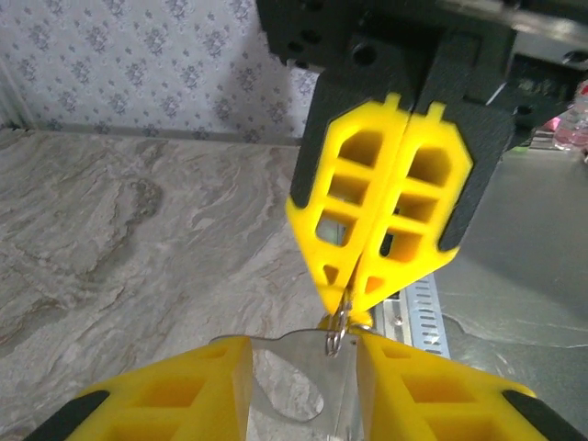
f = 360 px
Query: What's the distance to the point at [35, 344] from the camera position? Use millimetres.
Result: 399
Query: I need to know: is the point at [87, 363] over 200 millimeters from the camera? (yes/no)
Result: Yes.
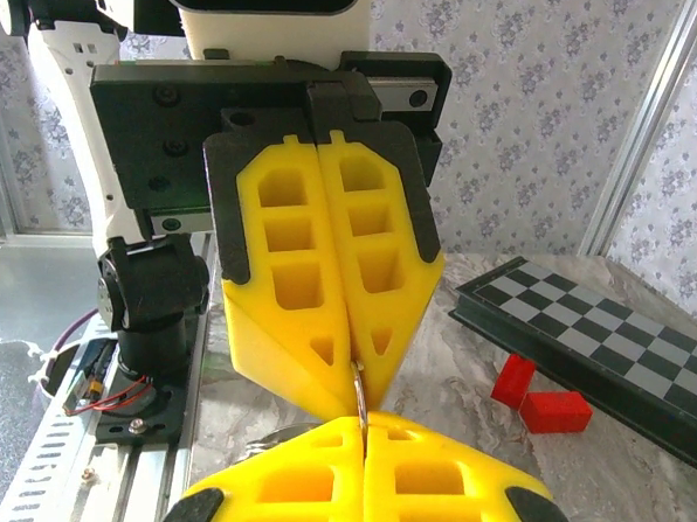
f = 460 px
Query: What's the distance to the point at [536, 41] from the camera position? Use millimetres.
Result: 699
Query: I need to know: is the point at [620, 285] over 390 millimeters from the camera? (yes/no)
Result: Yes.
